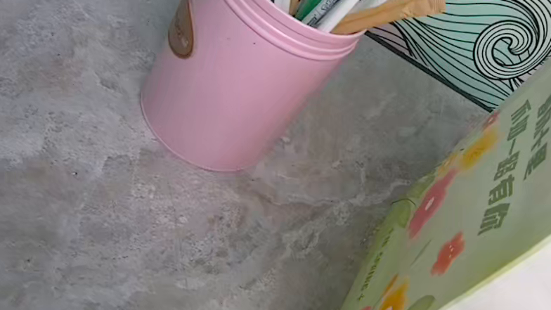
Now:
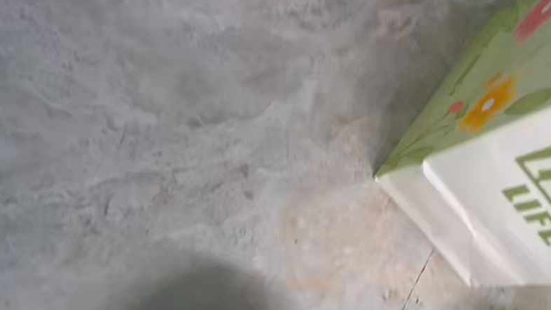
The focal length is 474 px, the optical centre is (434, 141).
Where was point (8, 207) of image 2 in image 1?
out of view
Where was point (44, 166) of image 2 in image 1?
out of view
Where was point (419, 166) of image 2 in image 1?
out of view
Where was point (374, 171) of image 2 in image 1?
out of view
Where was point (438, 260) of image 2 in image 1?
out of view
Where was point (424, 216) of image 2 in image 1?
out of view
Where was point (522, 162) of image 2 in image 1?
out of view
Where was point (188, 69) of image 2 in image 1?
out of view
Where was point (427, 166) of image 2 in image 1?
out of view
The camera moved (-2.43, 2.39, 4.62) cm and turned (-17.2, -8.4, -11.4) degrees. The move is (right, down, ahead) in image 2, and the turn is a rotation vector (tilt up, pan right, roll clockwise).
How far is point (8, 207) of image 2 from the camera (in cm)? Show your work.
In image 1: out of view, so can't triangulate
Depth by eye: about 20.0 cm
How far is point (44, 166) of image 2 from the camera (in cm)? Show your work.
In image 1: out of view, so can't triangulate
Depth by eye: about 21.1 cm
